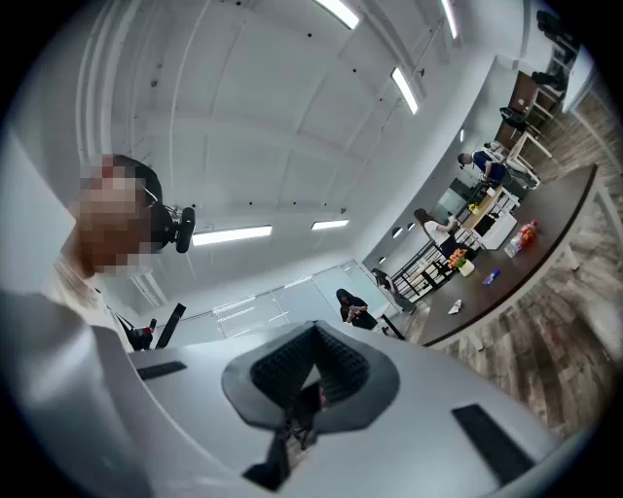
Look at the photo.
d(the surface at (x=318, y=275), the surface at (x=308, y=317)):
126 cm.
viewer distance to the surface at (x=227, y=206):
253 cm.
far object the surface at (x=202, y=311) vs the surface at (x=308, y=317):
The surface at (x=308, y=317).
